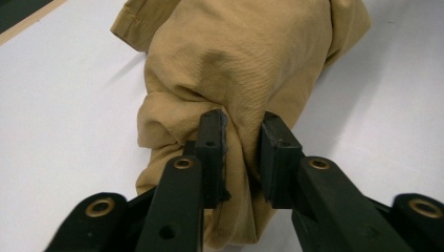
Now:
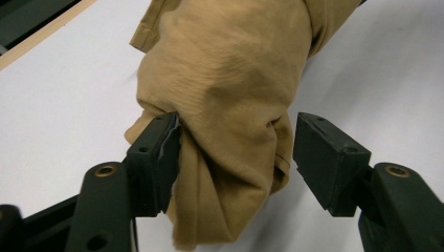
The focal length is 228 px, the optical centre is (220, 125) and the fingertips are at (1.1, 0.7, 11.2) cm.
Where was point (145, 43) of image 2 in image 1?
[128, 31]
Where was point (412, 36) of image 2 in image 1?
[401, 29]
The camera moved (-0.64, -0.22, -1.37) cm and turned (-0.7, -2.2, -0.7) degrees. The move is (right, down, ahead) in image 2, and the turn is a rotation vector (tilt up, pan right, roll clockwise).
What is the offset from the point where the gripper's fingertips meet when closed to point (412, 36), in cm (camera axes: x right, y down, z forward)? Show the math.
Same point in image 1: (401, 29)
Lens distortion: small
Without the rotation = (401, 29) rotated by (0.7, 2.2, 0.7) degrees = (418, 25)
Parallax in y = 25 - 36 = -11 px
Pixels from centre = 25 - 125 = -100 px
Depth = (focal length * move down - pixels from centre * move ahead) / parallax = (228 * (-0.22) - (-100) * (-1.37)) / (-11) = (-50.16 - 137) / (-11) = -187.16 / (-11) = 17.0 cm
Right of the camera = (x - centre x) * depth / focal length = (412 - 220) * 17.0 / 228 = 14.3 cm
Down from the camera = (y - centre y) * depth / focal length = (36 - 125) * 17.0 / 228 = -6.6 cm
From the fingertips = (right, down, depth) - fingertips = (14.3, -6.6, 17.0) - (1.1, 0.7, 11.2) = (13.2, -7.3, 5.8) cm
Between the fingers? no
